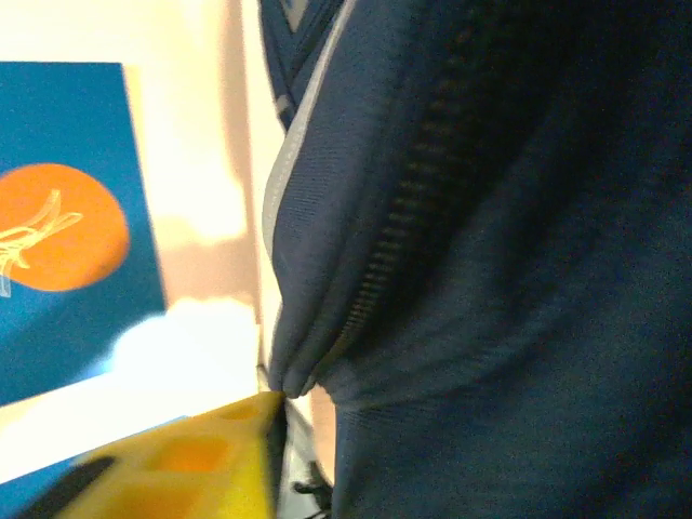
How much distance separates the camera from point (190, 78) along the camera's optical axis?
1.757 ft

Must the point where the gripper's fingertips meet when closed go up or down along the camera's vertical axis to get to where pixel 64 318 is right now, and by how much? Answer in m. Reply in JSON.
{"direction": "down", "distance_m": 0.046}

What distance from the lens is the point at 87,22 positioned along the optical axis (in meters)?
0.461

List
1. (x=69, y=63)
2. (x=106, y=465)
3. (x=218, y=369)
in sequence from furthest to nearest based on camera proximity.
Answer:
1. (x=218, y=369)
2. (x=69, y=63)
3. (x=106, y=465)

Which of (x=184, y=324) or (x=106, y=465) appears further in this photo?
(x=184, y=324)

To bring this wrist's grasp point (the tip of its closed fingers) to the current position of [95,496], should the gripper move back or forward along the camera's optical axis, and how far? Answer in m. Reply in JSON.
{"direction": "back", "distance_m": 0.039}

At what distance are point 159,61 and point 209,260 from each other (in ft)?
0.901

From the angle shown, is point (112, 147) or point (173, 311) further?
point (173, 311)

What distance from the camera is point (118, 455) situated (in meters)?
0.065

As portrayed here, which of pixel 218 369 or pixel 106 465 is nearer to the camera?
pixel 106 465

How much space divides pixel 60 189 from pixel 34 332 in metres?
0.190

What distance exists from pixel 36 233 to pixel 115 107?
0.178 m

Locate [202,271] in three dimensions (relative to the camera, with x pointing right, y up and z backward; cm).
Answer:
(-21.1, -2.1, -63.8)

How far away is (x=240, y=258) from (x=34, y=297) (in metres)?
0.271

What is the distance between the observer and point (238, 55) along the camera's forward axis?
55.4cm

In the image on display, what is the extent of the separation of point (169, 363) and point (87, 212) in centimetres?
26.5

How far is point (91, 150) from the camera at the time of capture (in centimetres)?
50.5

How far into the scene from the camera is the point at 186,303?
64.1cm

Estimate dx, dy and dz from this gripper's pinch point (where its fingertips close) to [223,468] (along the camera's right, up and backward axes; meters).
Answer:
(-0.019, 0.003, 0.032)

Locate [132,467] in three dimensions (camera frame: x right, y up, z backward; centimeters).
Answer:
(-3.1, -3.1, -6.2)

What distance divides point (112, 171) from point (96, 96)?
0.088 metres

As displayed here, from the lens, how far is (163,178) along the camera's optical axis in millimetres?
561

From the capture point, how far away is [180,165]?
566 mm

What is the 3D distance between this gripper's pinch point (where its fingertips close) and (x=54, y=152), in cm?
53.9

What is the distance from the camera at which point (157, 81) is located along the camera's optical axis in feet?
1.695

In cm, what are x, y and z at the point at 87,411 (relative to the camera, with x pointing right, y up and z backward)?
(-37.4, -22.5, -61.4)

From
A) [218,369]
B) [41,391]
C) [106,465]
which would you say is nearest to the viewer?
[106,465]
